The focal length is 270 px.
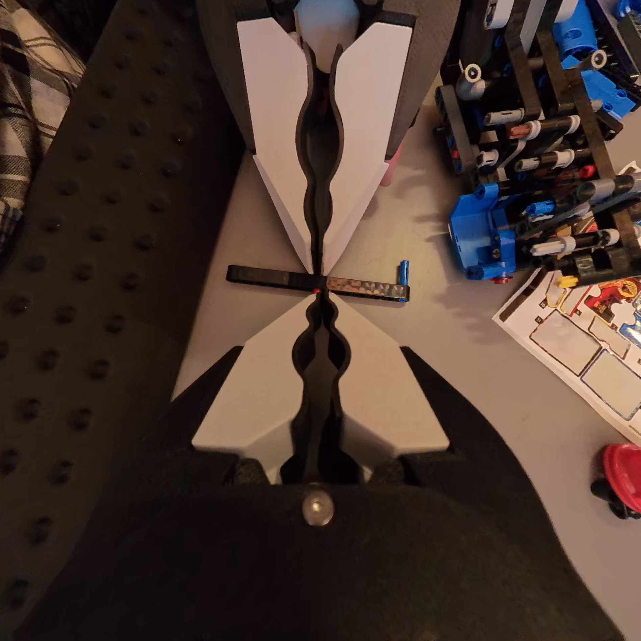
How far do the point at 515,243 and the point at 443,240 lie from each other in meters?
0.037

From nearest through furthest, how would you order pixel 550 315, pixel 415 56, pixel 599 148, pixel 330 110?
1. pixel 415 56
2. pixel 599 148
3. pixel 550 315
4. pixel 330 110

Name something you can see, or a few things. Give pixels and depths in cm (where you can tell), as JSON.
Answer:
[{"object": "red pin", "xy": [315, 290]}, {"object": "blue pin", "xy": [404, 270], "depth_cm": 15.5}, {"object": "red wheel hub", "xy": [624, 476], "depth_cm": 12.8}, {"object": "black studded mat", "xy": [86, 276], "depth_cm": 13.3}, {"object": "sticker sheet", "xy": [575, 350], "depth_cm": 15.2}, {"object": "beam", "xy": [365, 286], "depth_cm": 15.3}]

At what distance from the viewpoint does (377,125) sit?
109 mm

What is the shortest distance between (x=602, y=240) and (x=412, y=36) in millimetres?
116

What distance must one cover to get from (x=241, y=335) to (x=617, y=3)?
365 mm

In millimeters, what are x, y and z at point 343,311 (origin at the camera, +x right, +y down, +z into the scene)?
(10, -4, 114)

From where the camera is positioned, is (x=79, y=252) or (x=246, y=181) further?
(x=246, y=181)

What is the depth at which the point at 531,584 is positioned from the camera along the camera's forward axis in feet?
0.134

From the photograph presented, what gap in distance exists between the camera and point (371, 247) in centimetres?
16.3

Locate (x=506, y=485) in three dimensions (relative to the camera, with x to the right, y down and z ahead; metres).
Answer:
(0.039, 0.034, 0.056)

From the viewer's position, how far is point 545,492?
137 mm

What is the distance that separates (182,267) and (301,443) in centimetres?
10.9

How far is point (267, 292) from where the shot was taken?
155 mm

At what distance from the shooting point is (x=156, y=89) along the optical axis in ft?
0.513

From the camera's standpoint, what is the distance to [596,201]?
10.8 centimetres

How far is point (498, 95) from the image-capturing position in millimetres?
139

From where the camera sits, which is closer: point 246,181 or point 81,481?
point 81,481
